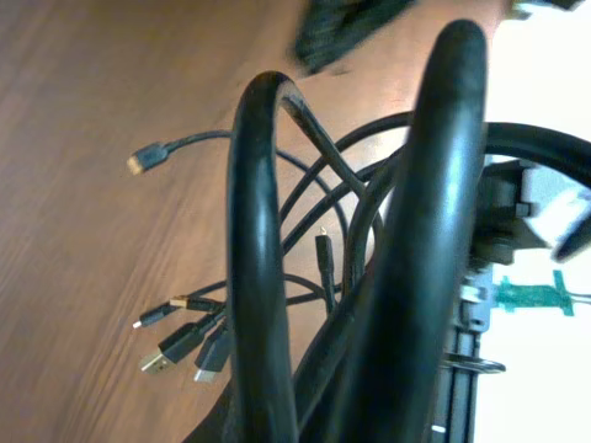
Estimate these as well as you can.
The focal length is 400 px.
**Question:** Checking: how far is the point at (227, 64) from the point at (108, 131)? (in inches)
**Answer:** Roughly 7.9 in in a straight line.

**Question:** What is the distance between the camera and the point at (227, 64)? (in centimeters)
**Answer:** 60.8 cm, roughly.

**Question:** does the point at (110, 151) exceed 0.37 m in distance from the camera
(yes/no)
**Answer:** Yes

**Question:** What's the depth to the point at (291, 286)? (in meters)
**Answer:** The point at (291, 286) sits about 0.489 m away.

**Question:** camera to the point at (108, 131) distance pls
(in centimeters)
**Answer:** It's roughly 55.3 cm from the lens.

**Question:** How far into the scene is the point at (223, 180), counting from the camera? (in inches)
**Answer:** Roughly 21.1 in from the viewpoint.

